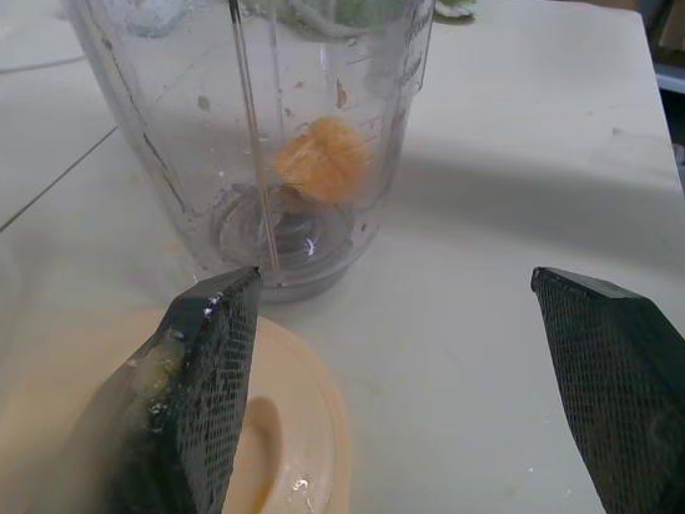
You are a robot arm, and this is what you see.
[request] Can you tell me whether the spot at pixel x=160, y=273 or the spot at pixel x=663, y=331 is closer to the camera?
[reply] the spot at pixel x=663, y=331
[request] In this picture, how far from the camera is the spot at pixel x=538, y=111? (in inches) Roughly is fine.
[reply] 15 inches
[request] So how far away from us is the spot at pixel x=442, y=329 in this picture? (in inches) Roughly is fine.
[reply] 9 inches
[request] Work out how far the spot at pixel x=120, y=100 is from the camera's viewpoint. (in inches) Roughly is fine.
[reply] 6 inches
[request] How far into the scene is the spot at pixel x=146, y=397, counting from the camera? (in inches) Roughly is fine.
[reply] 2 inches
